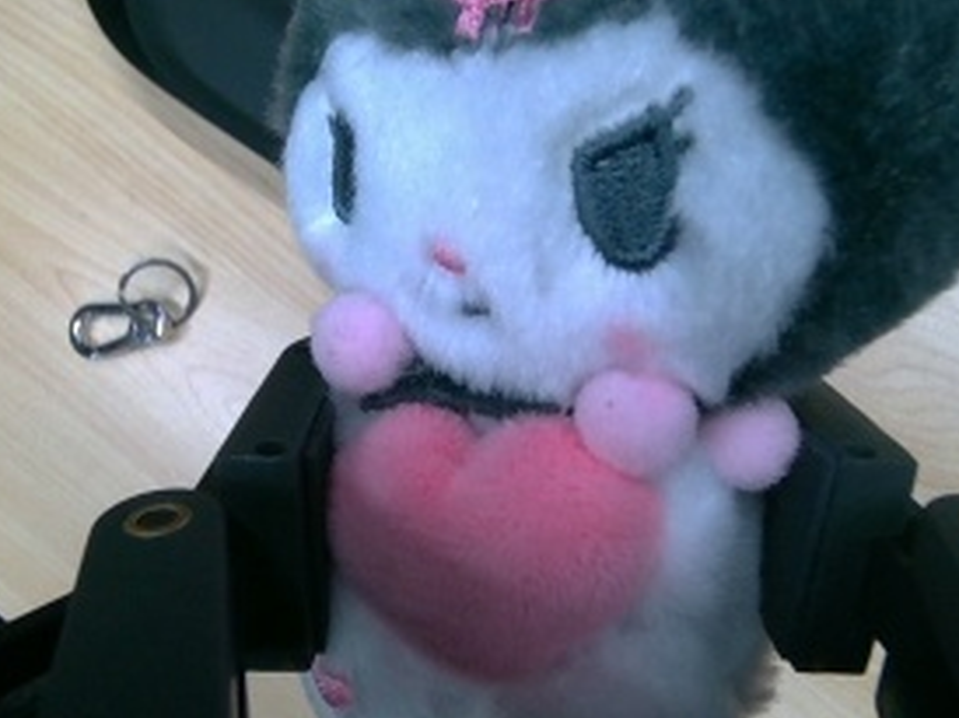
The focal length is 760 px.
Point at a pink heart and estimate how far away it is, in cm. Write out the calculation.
Location: (491, 527)
Opposite edges: (365, 432), (607, 624)
Apparent size = sqrt((607 - 365)^2 + (624 - 432)^2) = 309 px
Real size ≈ 3.1 cm
Depth = focal length * real size / apparent size = 760 * 3.1 / 309 = 7.6 cm
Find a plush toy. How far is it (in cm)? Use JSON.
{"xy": [656, 155], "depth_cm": 6.1}
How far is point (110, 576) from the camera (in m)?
0.062
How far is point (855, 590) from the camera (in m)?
0.077
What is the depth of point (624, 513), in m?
0.073
